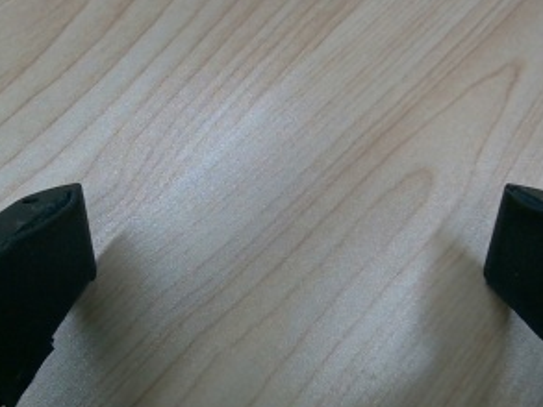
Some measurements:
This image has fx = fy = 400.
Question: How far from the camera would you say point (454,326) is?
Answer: 0.093 metres

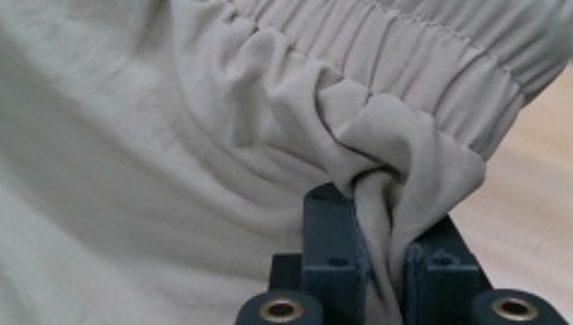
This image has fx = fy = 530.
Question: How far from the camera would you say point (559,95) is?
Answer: 0.280 metres

